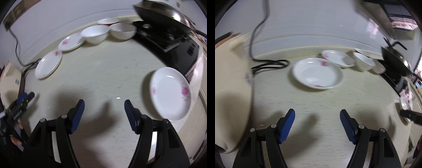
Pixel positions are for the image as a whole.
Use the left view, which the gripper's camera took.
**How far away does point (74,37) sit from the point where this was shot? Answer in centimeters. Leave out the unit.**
36.3

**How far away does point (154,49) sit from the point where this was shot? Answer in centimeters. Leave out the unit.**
24.4

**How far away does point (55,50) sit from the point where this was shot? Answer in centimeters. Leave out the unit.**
34.1

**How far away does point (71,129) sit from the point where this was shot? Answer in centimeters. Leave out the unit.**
6.3

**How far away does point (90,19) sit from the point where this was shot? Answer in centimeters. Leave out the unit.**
31.6

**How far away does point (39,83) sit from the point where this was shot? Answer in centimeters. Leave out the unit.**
28.6

